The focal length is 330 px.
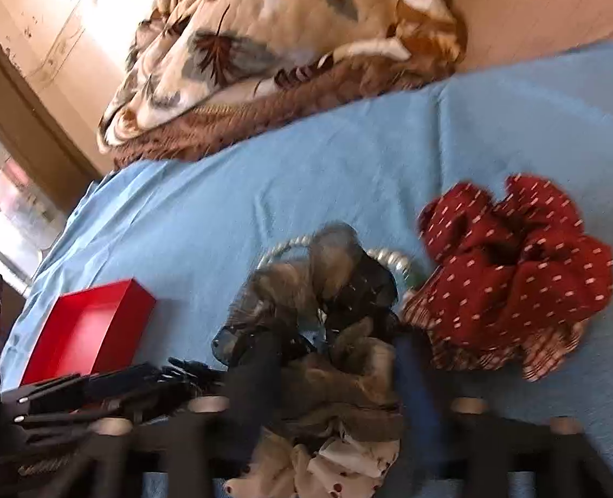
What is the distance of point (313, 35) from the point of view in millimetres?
347

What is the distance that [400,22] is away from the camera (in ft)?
1.085

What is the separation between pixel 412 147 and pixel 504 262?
18.5 centimetres

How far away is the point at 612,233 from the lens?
0.132 m

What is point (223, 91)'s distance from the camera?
1.420 ft

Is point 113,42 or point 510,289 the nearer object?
point 510,289

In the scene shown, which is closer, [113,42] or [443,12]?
[443,12]

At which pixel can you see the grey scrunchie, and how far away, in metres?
(320,314), 0.136 metres

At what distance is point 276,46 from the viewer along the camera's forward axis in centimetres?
35.5

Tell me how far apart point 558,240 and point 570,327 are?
43 mm

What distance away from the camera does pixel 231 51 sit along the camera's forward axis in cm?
36.8

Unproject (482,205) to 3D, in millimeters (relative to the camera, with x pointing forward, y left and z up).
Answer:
(131, -76, 20)

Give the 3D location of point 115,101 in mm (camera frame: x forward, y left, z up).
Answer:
(617, 442, 334)

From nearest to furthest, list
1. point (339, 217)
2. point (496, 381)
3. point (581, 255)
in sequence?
point (581, 255)
point (496, 381)
point (339, 217)

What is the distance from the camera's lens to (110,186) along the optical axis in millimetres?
643

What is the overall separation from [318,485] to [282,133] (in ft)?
1.348

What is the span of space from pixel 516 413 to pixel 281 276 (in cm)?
12.5

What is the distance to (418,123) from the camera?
293mm
